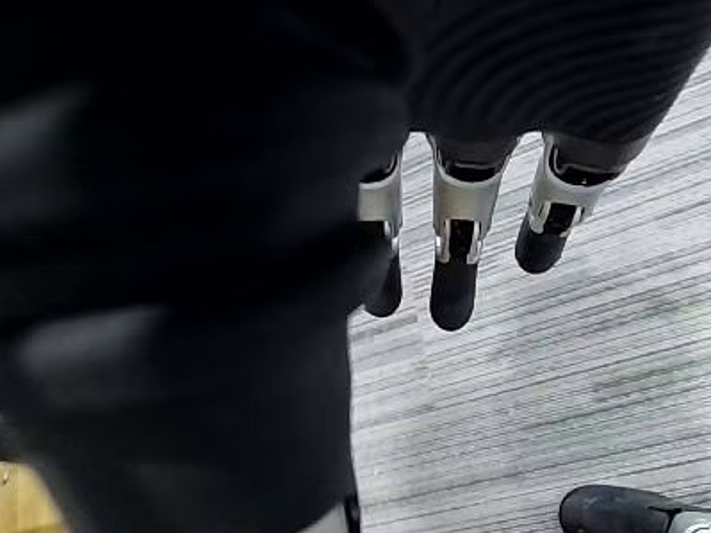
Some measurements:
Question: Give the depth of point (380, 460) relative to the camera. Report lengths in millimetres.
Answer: 573 mm

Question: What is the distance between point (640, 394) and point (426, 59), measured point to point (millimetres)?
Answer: 507 mm

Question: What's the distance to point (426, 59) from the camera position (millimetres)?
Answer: 68 mm

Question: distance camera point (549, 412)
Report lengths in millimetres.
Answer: 507 mm

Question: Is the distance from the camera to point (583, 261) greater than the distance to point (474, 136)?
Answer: yes

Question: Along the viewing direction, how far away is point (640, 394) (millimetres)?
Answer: 476 mm

